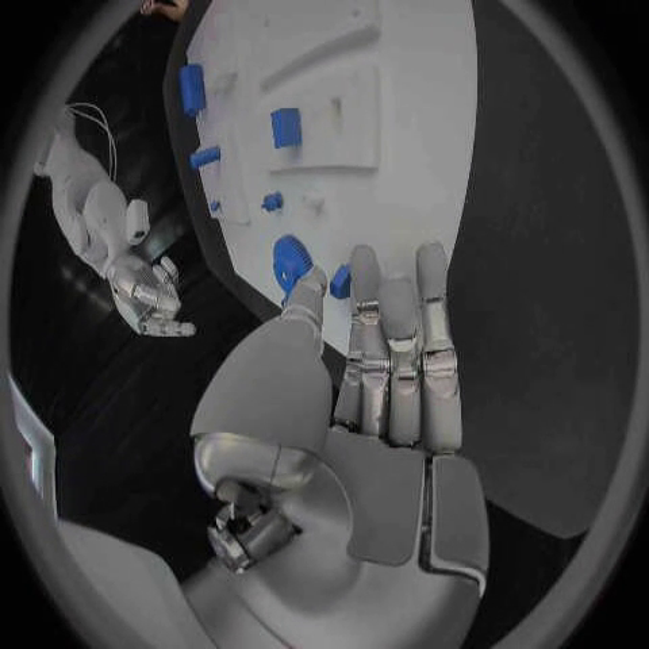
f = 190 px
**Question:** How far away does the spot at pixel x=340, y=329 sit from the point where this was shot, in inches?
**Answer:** Roughly 8.2 inches.

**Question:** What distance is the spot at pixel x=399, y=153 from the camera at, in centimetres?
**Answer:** That's 8.6 centimetres.

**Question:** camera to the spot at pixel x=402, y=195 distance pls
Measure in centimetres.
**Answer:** Its depth is about 9.9 centimetres.

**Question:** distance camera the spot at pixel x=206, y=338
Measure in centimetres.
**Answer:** Its depth is about 74.6 centimetres.

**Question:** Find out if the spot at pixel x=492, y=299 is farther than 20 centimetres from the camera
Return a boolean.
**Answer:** false

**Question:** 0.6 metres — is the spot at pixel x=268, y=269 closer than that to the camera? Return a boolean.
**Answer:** true

